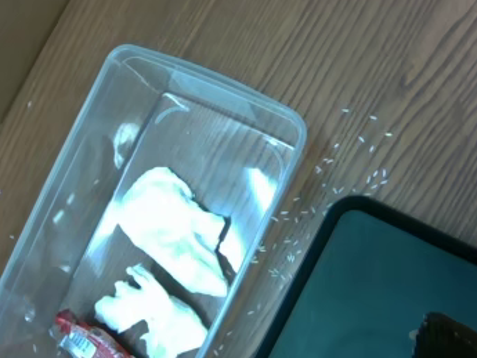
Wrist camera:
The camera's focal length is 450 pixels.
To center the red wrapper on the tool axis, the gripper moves 10.8 cm to the left and 26.6 cm down.
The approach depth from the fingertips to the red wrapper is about 25.6 cm.
